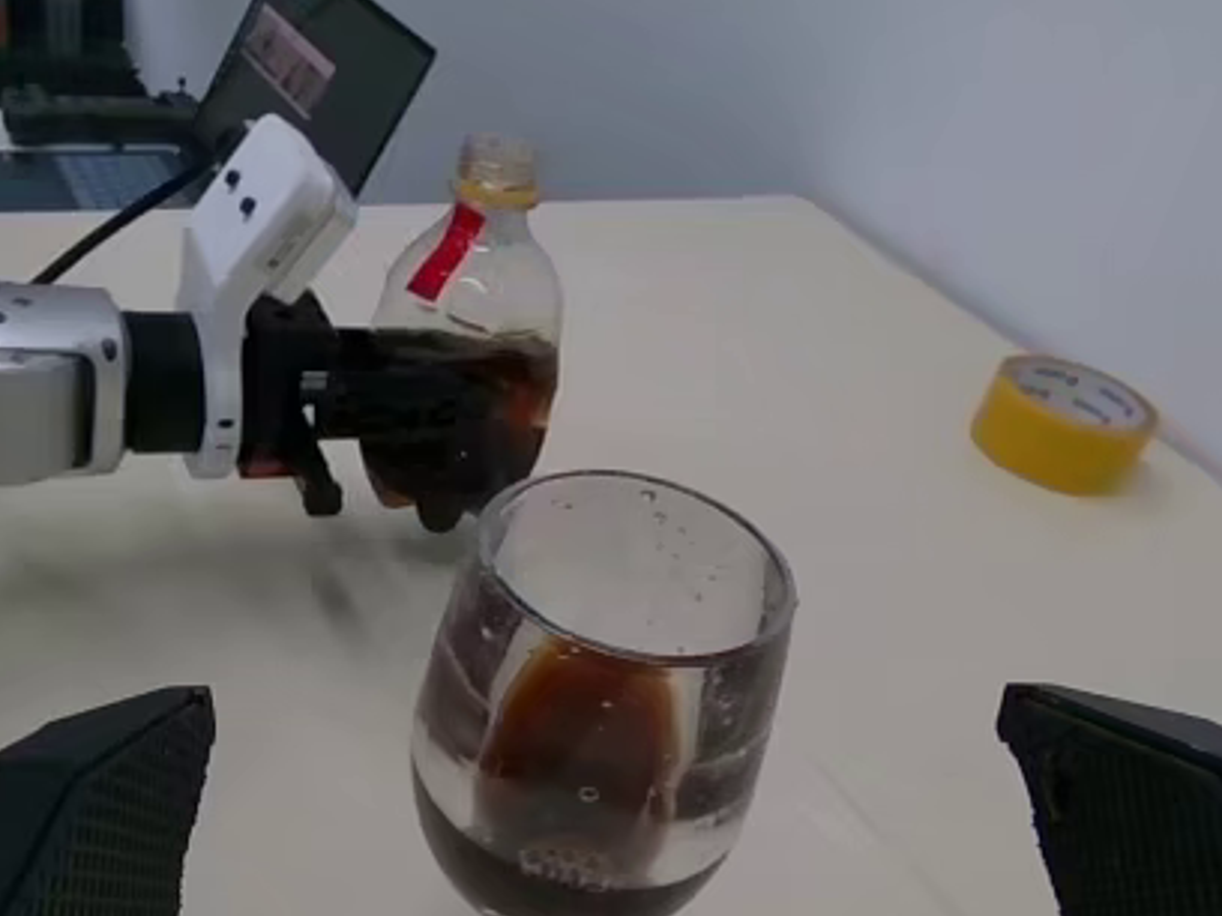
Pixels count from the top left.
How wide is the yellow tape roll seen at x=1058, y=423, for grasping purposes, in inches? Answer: 3.2 in.
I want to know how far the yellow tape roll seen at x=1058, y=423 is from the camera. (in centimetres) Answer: 60.4 cm.
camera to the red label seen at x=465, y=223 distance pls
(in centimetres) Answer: 40.7 cm.
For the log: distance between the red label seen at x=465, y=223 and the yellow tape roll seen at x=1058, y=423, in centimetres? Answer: 36.1 cm.
